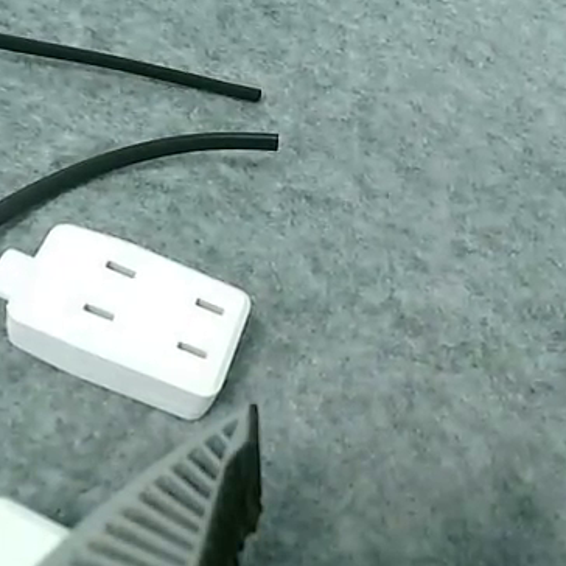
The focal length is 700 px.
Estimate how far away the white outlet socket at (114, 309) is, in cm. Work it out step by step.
Physical size ≈ 3.3 cm
Endpoints: (86, 380), (139, 247)
Apparent size = sqrt((139 - 86)^2 + (380 - 247)^2) = 143 px
Depth = focal length * physical size / apparent size = 700 * 3.3 / 143 = 16.2 cm
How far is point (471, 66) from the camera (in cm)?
28.1
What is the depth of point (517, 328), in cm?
22.2
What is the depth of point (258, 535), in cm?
16.2
